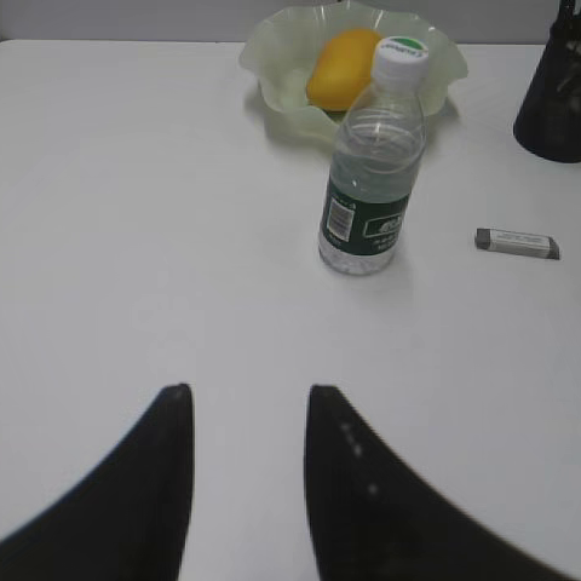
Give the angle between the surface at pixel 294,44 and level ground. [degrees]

~56°

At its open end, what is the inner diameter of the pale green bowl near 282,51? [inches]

~7 inches

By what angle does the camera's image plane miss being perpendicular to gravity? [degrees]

~39°

